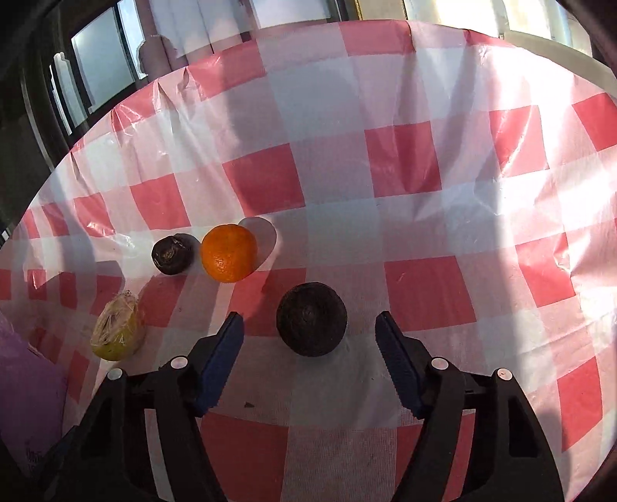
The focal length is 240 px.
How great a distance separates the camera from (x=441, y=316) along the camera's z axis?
0.126m

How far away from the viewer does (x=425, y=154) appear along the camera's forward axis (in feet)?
0.488

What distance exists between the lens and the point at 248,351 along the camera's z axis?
13.8 centimetres

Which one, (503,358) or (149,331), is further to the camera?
(149,331)

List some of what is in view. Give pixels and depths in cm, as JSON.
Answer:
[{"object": "orange", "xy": [229, 253], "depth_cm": 15.9}]

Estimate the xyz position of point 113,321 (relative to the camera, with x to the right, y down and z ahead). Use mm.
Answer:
(-155, 51, 136)

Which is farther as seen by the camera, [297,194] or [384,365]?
[297,194]

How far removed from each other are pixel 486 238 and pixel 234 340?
18.4cm

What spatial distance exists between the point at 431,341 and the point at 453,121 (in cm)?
15.1

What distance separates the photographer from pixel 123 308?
144mm

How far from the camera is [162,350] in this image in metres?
0.148

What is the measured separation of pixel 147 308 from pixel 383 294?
20.4cm

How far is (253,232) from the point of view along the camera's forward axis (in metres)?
0.200

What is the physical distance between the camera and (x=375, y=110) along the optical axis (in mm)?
138

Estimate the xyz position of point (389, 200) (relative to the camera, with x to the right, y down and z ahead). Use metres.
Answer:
(0.062, -0.044, 0.175)

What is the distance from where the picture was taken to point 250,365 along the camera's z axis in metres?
0.131

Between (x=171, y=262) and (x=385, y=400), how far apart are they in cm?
20.0

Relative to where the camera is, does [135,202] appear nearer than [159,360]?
No
